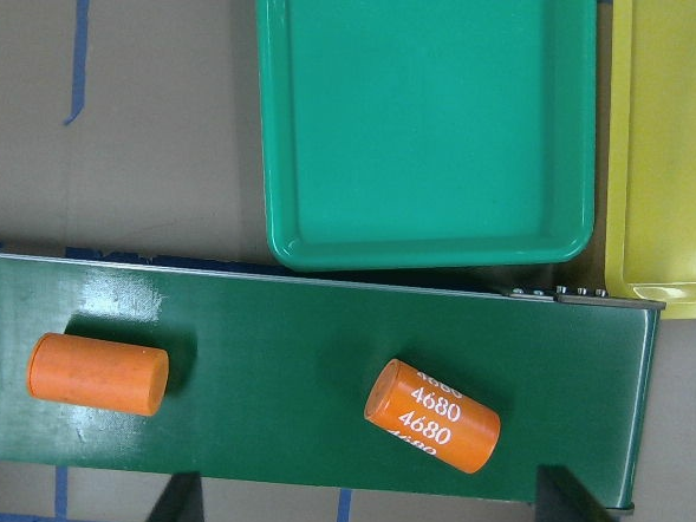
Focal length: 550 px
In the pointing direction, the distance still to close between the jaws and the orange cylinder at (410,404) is 20.1 cm.
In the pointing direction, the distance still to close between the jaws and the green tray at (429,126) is 29.4 cm.
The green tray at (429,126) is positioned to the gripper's right.
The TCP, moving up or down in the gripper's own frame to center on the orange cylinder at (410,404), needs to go 4.5 cm down.
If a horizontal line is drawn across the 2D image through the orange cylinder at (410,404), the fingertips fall below it.
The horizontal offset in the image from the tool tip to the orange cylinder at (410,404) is 4.4 cm right.
